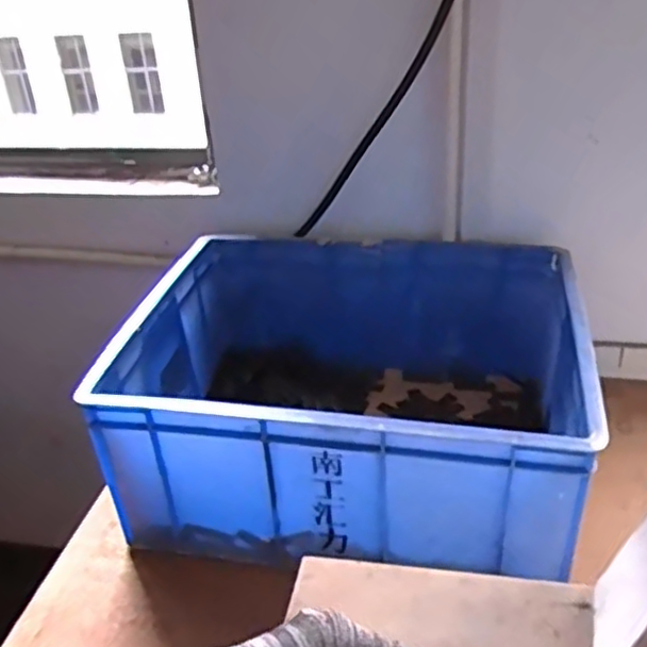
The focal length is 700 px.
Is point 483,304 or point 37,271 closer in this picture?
point 483,304

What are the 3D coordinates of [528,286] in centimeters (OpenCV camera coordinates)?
(29.3, -5.3, 99.4)

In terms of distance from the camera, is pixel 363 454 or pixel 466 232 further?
pixel 466 232

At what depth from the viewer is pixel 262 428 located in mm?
710

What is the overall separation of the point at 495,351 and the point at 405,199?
0.272 metres

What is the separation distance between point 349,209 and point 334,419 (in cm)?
41.9

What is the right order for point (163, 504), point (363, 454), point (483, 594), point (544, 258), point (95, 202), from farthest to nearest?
point (95, 202)
point (544, 258)
point (163, 504)
point (363, 454)
point (483, 594)

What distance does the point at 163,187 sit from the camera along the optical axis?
1114 mm

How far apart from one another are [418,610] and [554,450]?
0.225 metres

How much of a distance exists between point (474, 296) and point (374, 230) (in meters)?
0.177

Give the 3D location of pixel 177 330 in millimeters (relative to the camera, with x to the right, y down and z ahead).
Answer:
(-198, 9, 950)

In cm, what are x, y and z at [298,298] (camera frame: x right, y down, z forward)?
(-3.7, -3.7, 103.4)

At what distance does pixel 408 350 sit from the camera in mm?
1103

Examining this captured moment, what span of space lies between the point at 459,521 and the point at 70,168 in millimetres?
838

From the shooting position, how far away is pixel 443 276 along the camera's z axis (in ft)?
3.341

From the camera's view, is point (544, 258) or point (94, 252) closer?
point (544, 258)

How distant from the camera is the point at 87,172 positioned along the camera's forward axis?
1153 mm

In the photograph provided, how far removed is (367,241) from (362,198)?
0.078 metres

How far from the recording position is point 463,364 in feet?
3.619

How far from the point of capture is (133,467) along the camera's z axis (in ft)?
2.585

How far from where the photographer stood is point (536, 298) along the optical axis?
3.291 ft

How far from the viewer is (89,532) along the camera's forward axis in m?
0.879

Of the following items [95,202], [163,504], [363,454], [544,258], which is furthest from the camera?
[95,202]
